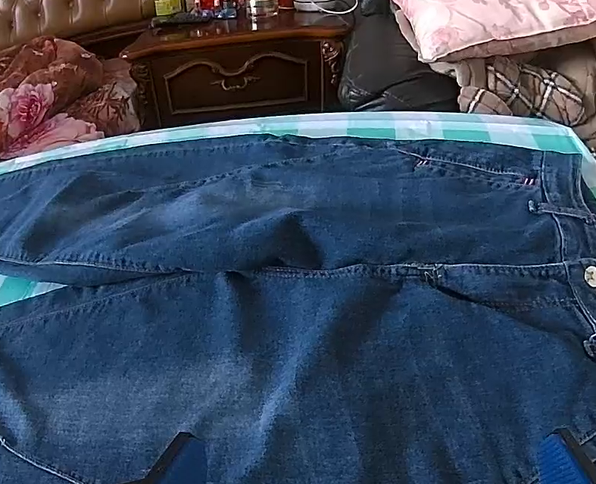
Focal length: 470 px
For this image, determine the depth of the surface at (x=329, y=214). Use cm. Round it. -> 39 cm
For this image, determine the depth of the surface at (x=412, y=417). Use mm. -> 253 mm
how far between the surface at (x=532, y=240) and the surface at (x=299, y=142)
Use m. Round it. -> 0.27 m
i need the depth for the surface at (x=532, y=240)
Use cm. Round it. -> 35 cm
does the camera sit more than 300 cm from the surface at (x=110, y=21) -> Nope
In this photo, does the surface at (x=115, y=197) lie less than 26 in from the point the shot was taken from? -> Yep
